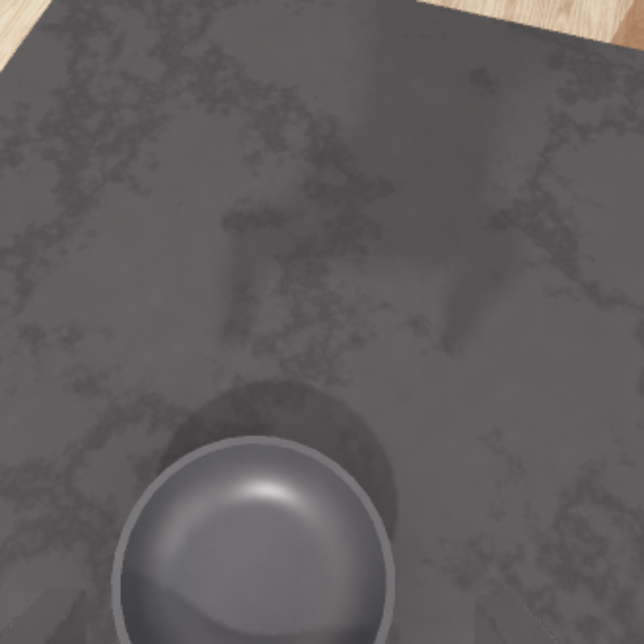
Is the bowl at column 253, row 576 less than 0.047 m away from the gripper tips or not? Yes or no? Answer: no
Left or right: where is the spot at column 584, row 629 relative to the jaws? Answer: right
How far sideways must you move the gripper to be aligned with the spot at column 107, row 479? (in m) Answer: 0.07 m left
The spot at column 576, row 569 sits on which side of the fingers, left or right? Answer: right
